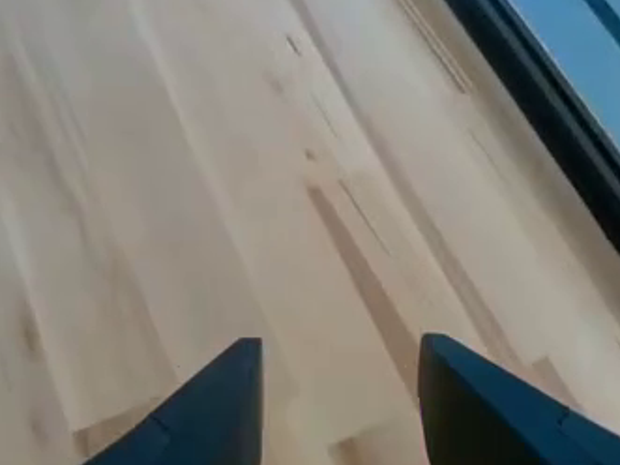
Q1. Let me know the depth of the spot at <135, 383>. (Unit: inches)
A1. 9.4 in

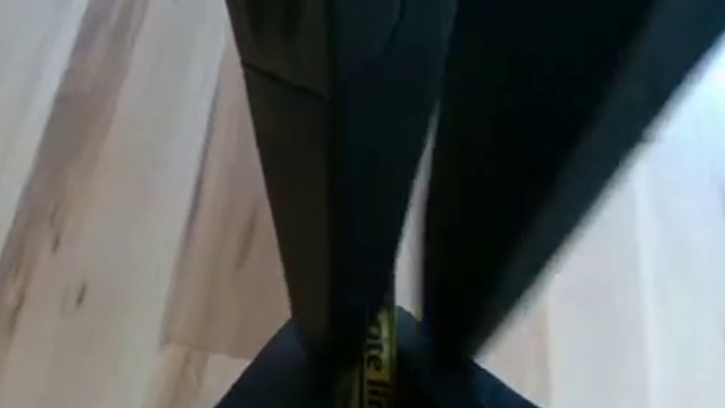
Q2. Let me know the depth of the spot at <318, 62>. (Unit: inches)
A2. 2.3 in

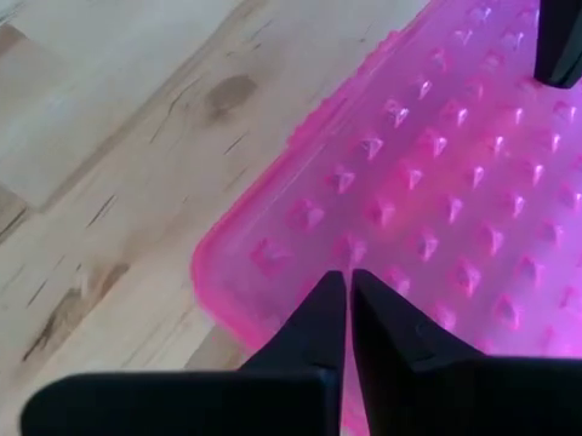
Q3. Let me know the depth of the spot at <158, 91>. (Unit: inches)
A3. 8.1 in

